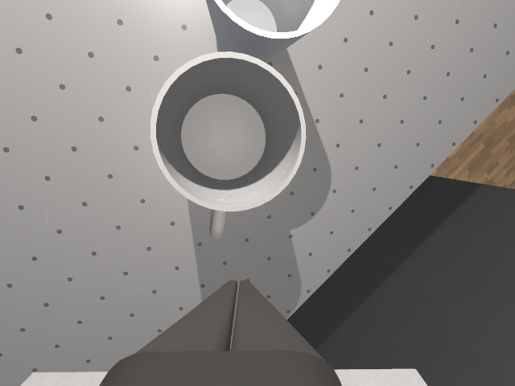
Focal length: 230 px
Query: Give the end-effector-frame move to the mug near (228, 133), all three parts. No need to be exact.
Result: left by 0.02 m, up by 0.08 m, forward by 0.13 m
Query: Along the tool's pointing axis, how far past the tip is point (513, 62)? No need to be exact.
Result: 0.20 m
Query: Determine whether point (171, 153) or the cup near (267, 20) is closer to the gripper's fingertip.
Result: point (171, 153)
Query: how far left-right is point (357, 144) relative to the hand
No need to be exact.
Result: right by 0.13 m
Query: Estimate the left/right move needed to align the gripper with point (513, 62). No need to be exact.
Result: right by 0.33 m
